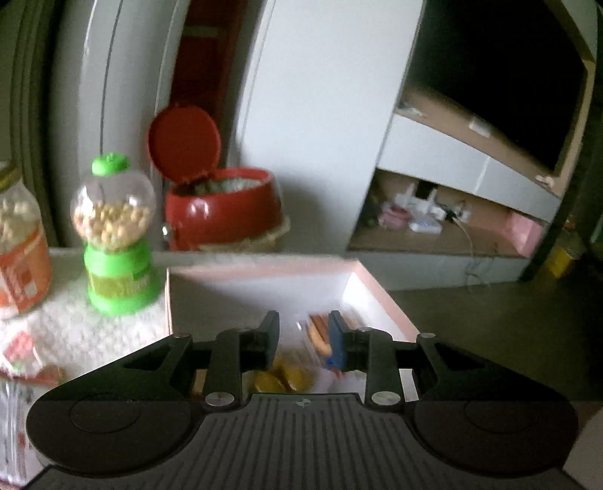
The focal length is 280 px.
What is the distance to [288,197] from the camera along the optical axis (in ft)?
2.84

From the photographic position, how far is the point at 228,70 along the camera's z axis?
0.81m

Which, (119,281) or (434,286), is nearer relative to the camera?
(119,281)

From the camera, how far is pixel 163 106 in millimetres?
548

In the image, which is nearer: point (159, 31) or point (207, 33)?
point (159, 31)

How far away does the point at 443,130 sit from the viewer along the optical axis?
0.90 m

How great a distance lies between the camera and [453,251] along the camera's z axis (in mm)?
1296

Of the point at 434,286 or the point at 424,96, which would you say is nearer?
the point at 424,96

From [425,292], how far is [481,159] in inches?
29.31

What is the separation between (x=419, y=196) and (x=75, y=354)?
5.064ft

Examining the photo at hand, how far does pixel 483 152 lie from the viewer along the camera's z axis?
98.4cm

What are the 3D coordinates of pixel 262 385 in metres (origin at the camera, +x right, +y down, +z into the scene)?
(-0.030, 0.100, 0.189)

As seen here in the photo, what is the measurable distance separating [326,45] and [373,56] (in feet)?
0.48

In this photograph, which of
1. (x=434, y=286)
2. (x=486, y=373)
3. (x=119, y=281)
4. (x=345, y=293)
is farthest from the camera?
(x=434, y=286)

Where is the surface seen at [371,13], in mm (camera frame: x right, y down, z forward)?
(193, -671, 579)

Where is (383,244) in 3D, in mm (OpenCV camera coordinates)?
(336, -20, 1153)

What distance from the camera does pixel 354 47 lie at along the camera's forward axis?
25.00 inches

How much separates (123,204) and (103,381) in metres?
0.19

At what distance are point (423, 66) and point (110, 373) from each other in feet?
3.85

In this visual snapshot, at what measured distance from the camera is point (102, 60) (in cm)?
35.5

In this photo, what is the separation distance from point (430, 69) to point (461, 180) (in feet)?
1.58

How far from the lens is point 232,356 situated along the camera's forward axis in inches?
3.11

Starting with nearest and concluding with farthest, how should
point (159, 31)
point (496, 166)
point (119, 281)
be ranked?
point (119, 281) < point (159, 31) < point (496, 166)
